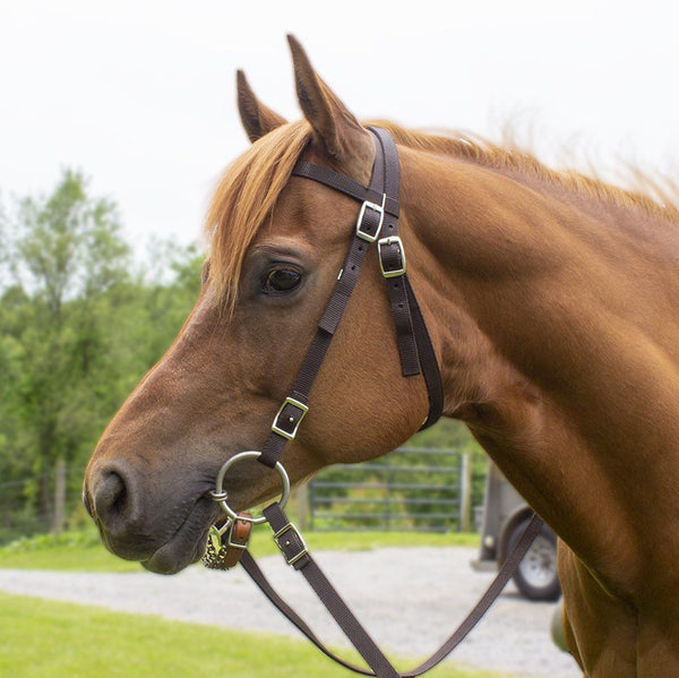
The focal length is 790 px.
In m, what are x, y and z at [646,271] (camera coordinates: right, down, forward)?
(0.93, -0.21, 2.41)

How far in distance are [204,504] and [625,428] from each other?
1.18 m

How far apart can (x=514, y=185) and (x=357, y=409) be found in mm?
877

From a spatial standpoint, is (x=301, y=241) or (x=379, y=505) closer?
(x=301, y=241)

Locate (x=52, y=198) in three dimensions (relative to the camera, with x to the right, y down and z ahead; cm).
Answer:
(-866, -423, 2394)

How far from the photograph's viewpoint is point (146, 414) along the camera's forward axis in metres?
2.09

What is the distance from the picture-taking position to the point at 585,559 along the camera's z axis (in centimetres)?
230

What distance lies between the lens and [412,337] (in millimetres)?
2195

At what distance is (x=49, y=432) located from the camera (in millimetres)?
24344

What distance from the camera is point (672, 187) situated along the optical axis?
8.89 feet

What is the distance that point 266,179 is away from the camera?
2.18 meters

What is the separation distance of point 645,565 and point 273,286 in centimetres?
131

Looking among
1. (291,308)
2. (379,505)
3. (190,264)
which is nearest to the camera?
(291,308)

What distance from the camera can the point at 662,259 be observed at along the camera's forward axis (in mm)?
2451

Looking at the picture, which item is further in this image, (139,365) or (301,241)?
(139,365)

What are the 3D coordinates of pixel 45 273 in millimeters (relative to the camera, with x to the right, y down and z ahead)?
(-8798, -1966, 23766)

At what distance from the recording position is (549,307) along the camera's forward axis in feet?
7.45

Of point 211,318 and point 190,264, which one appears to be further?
point 190,264

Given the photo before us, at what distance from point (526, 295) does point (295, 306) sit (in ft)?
2.22

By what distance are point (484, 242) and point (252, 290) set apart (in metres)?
0.69

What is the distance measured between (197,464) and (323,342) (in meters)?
0.46

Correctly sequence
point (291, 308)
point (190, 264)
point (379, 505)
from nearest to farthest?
1. point (291, 308)
2. point (379, 505)
3. point (190, 264)

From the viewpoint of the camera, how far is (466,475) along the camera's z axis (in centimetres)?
1805
